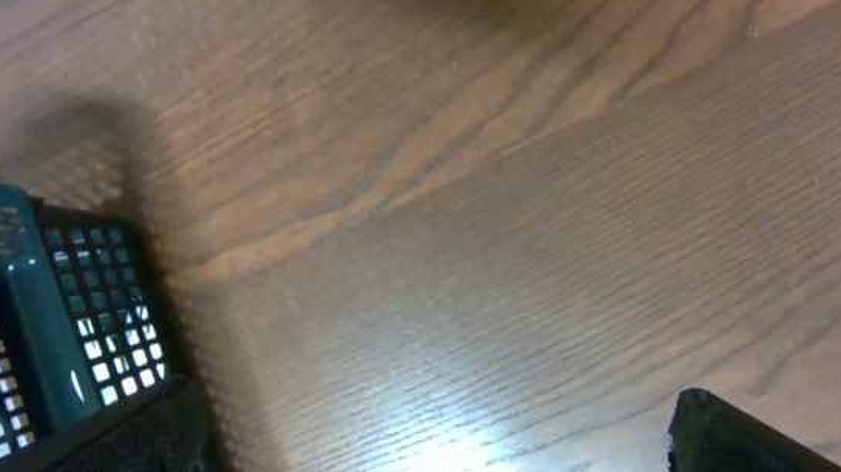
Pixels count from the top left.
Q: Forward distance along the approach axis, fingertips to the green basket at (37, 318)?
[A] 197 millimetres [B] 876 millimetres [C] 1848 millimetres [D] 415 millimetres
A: A
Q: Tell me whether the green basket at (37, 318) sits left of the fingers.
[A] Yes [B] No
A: A
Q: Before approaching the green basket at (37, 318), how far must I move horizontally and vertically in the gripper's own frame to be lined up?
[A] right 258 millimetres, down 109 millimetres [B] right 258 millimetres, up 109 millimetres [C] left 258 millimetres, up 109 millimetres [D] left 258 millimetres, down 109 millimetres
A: D
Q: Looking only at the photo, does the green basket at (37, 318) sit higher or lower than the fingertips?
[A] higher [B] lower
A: A
